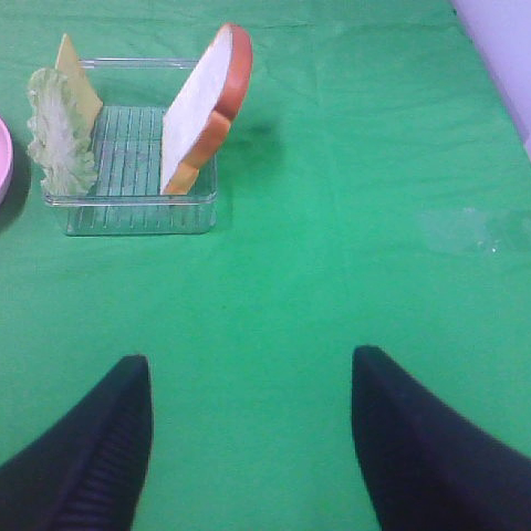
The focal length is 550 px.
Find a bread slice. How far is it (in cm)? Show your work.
Position in the image: (198, 118)
Opposite edges: (160, 180), (249, 40)
Apparent size = √((249 - 160)² + (180 - 40)²) = 166 px
True size ≈ 13.7 cm
Depth = focal length · true size / apparent size = 550 · 13.7 / 166 = 45.4 cm
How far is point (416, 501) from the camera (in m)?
0.085
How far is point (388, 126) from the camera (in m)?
0.570
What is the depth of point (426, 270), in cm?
45.1
